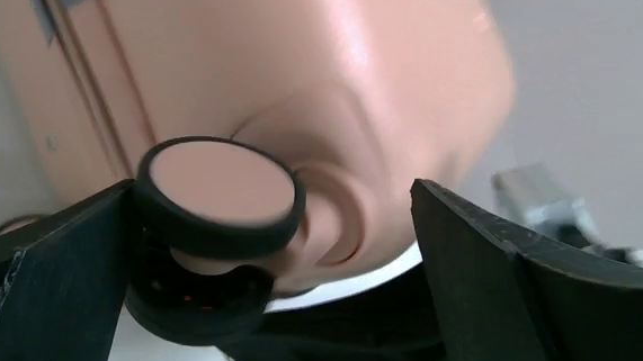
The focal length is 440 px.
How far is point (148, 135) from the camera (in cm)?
20.9
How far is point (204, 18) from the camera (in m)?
0.186
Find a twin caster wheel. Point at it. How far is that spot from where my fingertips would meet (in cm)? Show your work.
Where the fingertips would meet: pixel (278, 188), depth ≈ 14.9 cm
Twin caster wheel: pixel (219, 206), depth ≈ 13.0 cm
Ahead = object depth - fingertip depth = 13.0 - 14.9 = -1.9 cm
Right of the fingertips ≈ -1.7 cm
Down from the fingertips ≈ 0.3 cm
Total distance = sqrt(ahead^2 + right^2 + down^2) = sqrt((-1.9)^2 + (-1.7)^2 + 0.3^2) = 2.6 cm
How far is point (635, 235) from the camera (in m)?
0.617
